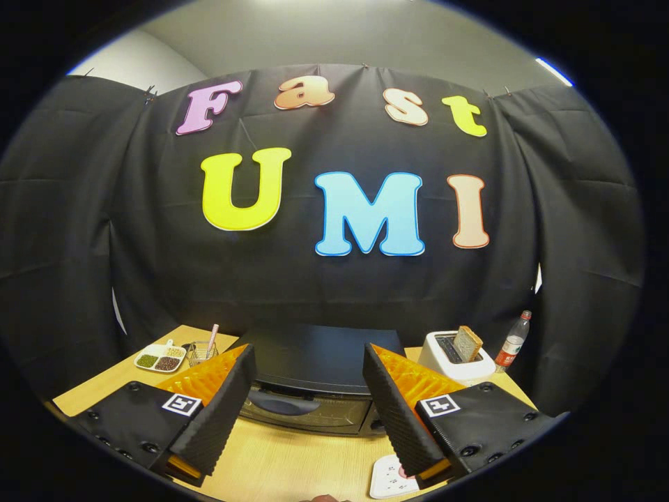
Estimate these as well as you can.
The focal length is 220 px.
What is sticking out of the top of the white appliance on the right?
A slice of bread is sticking out of it.
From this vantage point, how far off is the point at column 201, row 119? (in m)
0.631 m
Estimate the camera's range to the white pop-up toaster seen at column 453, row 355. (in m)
0.367 m
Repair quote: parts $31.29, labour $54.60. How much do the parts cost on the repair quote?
$31.29
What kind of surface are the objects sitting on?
They're on a light wooden-looking tabletop.
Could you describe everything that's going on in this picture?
A wide, round view shows two gripper fingers with orange inner parts reaching over a light wooden table. On and around the table are a dark oven-like appliance, a white toaster with bread, a bottle with a red cap, and a white divided tray of small grains or beans. Behind them, colourful letters spelling "Fast UMI" hang on a black curtain.
